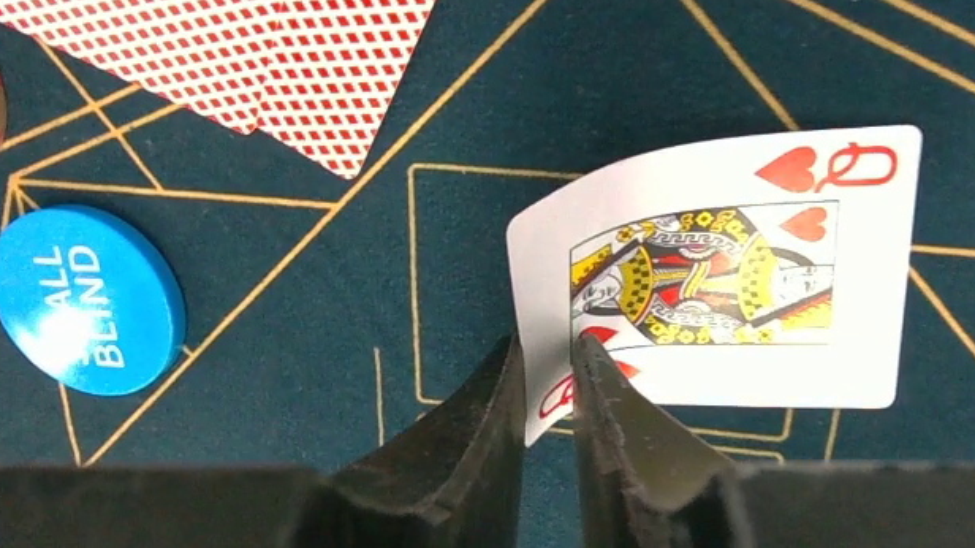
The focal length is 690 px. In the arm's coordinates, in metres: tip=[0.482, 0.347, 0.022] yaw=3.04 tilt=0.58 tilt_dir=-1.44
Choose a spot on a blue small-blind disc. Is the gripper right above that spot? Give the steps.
Blue small-blind disc: at (86, 295)
Spot straight below the gripper: (553, 337)
Gap right in the picture ≈ -0.116 m
Gap up in the picture ≈ 0.006 m
Picture right, in the arm's axes = (cos(yaw), sin(yaw)) = (cos(3.04), sin(3.04)) = (-0.995, 0.101)
Picture up, in the arm's axes = (-sin(yaw), cos(yaw)) = (-0.101, -0.995)
Move = gap right × picture right + gap up × picture up = -0.116 × (-0.995, 0.101) + 0.006 × (-0.101, -0.995) = (0.115, -0.018) m
Goal = tip + move = (0.482, 0.347) + (0.115, -0.018) = (0.597, 0.329) m
Distance to move = √(0.115² + (-0.018)²) = 0.116 m
Lined up (within 0.02 m)? 0.116 ≥ 0.02, so no
